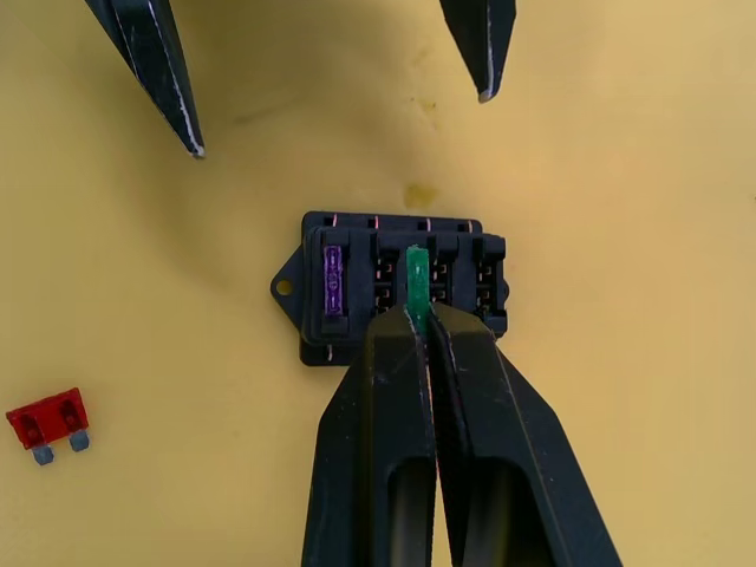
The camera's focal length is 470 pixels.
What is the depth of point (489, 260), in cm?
15.1
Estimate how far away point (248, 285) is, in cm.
14.7
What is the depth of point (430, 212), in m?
0.166
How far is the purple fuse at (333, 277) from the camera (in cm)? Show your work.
Physical span ~ 2.1 cm
Edge pixels: (333, 245), (333, 315)
Span in pixels = 315 - 245 = 70 px
Depth = focal length * physical span / span in pixels = 470 * 2.1 / 70 = 14.1 cm
